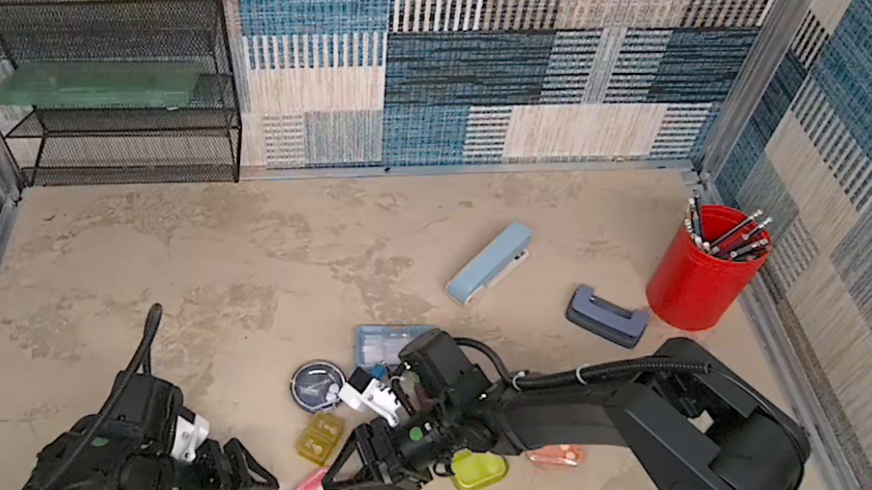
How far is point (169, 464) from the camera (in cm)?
74.2
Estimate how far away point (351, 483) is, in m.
0.815
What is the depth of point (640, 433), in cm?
52.1
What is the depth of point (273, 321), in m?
1.055
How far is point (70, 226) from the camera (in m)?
1.180
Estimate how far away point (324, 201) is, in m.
1.205
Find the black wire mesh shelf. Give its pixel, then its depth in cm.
(96, 82), 99.2 cm
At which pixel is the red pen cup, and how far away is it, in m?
(717, 257), 0.916 m
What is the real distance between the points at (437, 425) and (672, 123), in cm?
72.5
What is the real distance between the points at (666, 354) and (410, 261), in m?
0.575
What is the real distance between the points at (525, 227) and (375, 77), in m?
0.327
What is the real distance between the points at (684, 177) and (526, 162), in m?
0.260
